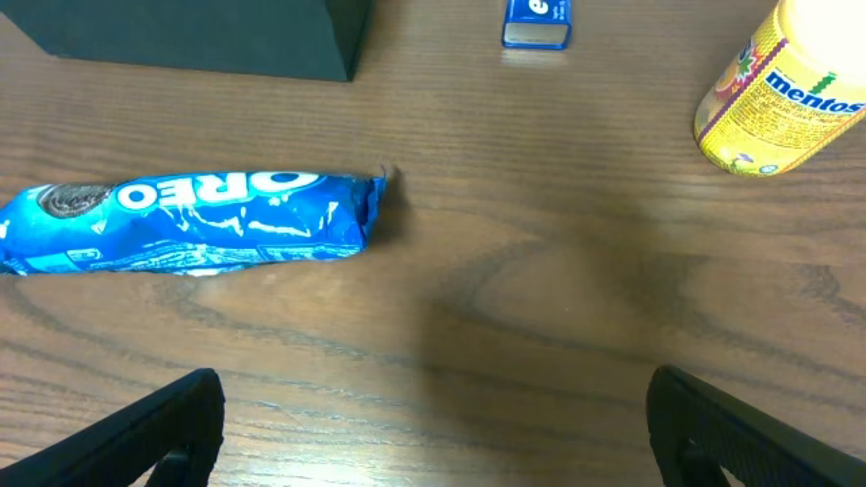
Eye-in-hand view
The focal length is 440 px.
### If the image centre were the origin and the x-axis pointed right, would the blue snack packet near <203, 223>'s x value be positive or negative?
Negative

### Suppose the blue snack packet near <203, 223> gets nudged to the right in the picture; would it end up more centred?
Yes

